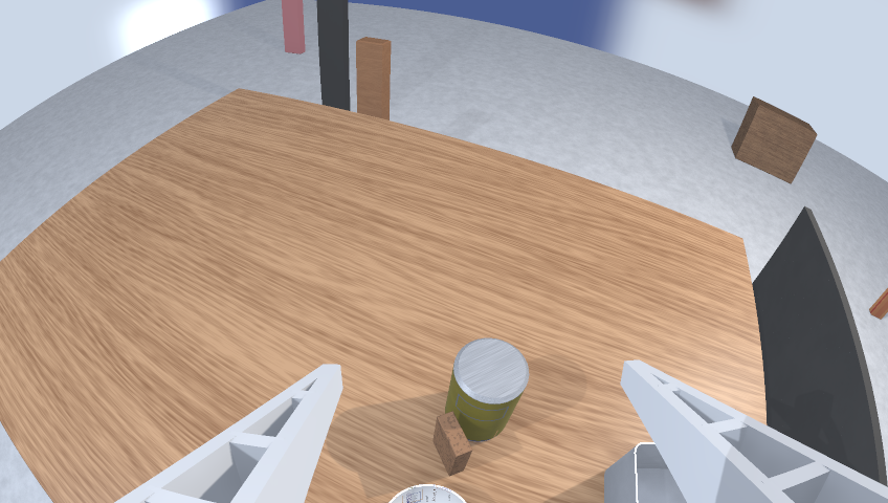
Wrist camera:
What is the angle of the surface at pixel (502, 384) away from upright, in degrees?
90°
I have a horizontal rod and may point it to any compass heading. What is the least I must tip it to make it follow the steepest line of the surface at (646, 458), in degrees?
90°
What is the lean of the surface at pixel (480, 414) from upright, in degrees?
0°
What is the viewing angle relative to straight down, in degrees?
46°
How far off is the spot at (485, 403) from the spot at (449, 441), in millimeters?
51 millimeters
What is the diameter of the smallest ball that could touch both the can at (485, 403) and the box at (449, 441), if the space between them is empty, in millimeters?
8 millimeters
